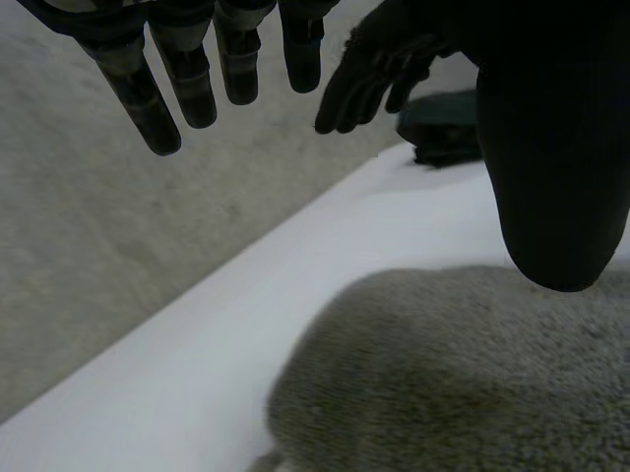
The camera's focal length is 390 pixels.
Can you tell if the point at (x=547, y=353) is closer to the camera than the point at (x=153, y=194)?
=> Yep.
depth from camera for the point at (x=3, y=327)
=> 0.517m.
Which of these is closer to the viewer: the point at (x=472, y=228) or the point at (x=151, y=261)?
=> The point at (x=472, y=228).
